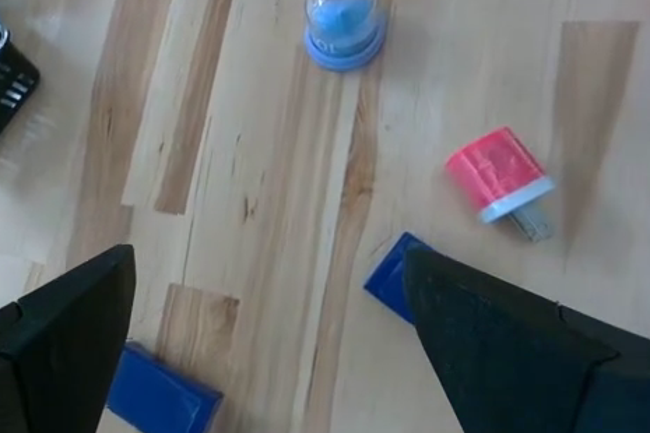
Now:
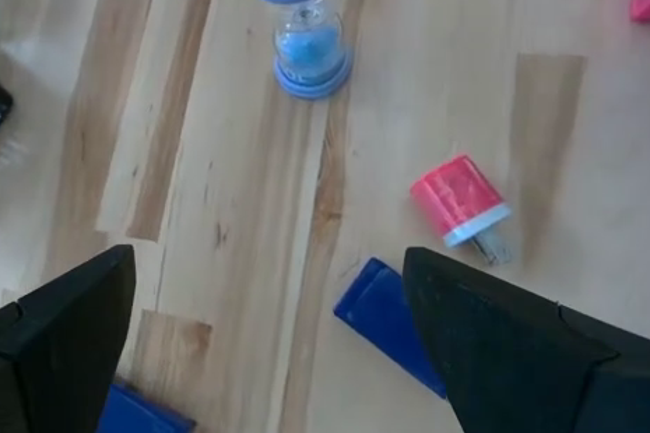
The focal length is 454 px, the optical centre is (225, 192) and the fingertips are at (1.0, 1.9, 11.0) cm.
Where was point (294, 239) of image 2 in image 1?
[323, 214]
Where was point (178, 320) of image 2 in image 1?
[204, 294]
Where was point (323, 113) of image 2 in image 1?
[355, 86]
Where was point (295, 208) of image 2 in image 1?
[325, 183]
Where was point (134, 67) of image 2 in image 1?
[161, 41]
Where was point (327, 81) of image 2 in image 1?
[360, 52]
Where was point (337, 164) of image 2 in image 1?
[369, 137]
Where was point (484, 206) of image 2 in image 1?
[524, 180]
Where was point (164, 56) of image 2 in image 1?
[191, 28]
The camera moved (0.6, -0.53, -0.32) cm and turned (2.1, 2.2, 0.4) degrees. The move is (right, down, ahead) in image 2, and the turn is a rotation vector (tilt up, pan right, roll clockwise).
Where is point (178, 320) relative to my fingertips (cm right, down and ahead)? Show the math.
In image 1: (204, 294)
Lens distortion: small
Corrected for the turn = (204, 294) rotated by (-2.1, -2.2, -0.4) degrees = (187, 312)
Shift in x = 187 - 178 = 9 px, too small to triangulate
Depth ≈ 25.9 cm
Right of the camera = (x - centre x) × depth / focal length = (178 - 225) × 25.9 / 454 = -2.7 cm
Down from the camera = (y - centre y) × depth / focal length = (320 - 192) × 25.9 / 454 = 7.3 cm
Offset = (right, down, depth) - fingertips = (-2.7, 7.3, 25.9) - (1.0, 1.9, 11.0) = (-3.7, 5.4, 14.9) cm
If I closed now, would that point be between the fingertips? no
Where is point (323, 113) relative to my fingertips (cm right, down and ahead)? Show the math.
In image 1: (355, 86)
Lens distortion: small
Corrected for the turn = (355, 86) rotated by (-2.1, -2.2, -0.4) degrees = (335, 104)
Shift in x = 335 - 323 = 12 px
Pixels from centre = 335 - 225 = 110 px
Depth = (focal length × move right - pixels from centre × move ahead) / shift = (454 × 0.6 - 110 × (-0.32)) / 12 = (272.4 - (-35.2)) / 12 = 307.6 / 12 = 25.6 cm
Right of the camera = (x - centre x) × depth / focal length = (323 - 225) × 25.6 / 454 = 5.5 cm
Down from the camera = (y - centre y) × depth / focal length = (113 - 192) × 25.6 / 454 = -4.5 cm
Offset = (right, down, depth) - fingertips = (5.5, -4.5, 25.6) - (1.0, 1.9, 11.0) = (4.5, -6.4, 14.6) cm
If I closed now, would that point be between the fingertips? no
